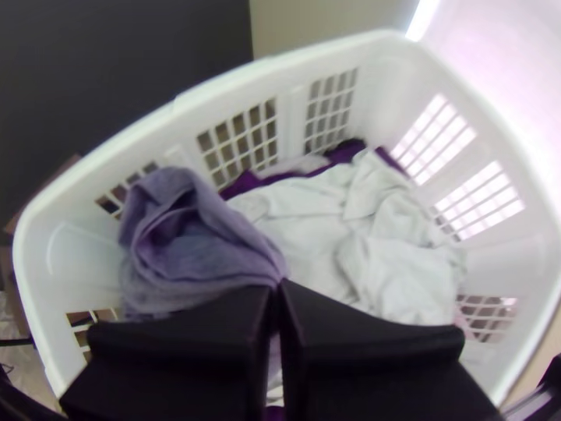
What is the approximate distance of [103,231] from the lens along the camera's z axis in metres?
0.263

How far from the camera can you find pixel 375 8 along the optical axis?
0.394 m

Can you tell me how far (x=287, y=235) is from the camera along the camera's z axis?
0.351m

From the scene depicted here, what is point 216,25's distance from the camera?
701 mm

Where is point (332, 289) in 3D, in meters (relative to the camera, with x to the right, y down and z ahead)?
(0.060, 0.091, 0.297)

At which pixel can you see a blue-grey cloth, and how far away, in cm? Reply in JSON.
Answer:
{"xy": [215, 249], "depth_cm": 10.3}

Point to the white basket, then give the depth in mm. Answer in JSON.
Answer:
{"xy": [222, 84], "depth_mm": 226}

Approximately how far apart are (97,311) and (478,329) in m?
0.450

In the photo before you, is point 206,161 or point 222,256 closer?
point 222,256

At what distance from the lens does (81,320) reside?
0.198m

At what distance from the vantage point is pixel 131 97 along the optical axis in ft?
2.405

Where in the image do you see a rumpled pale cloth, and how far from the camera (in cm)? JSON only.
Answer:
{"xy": [403, 274], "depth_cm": 31.8}

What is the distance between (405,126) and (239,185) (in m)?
0.273

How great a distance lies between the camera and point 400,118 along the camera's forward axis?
37.5 cm

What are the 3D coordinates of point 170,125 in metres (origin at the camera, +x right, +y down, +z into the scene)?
(-0.099, -0.077, 0.220)

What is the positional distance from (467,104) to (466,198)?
0.478 ft

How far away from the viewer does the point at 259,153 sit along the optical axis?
35.5 centimetres

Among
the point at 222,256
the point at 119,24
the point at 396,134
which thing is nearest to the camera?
the point at 222,256

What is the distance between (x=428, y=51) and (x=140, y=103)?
86.8cm
